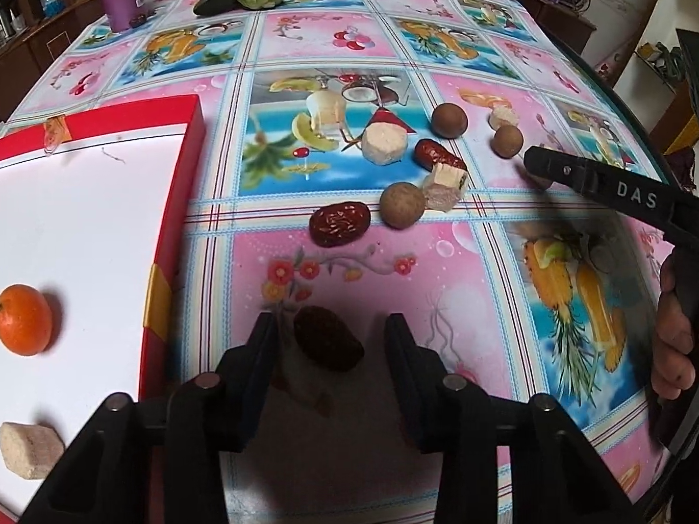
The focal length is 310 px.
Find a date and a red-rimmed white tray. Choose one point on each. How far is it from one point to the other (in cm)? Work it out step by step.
Date: pixel (336, 224), depth ≈ 13.0 cm
Red-rimmed white tray: pixel (84, 222), depth ≈ 13.5 cm
Offset in the image plane ≈ 14.0 cm
Depth offset = 13.5 − 13.0 = 0.5 cm
Distance = √(offset in the image plane² + depth offset²) = √(14.0² + 0.5²) = 14.0 cm
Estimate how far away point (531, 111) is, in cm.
21.6
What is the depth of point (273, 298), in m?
0.129
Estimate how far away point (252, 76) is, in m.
0.208
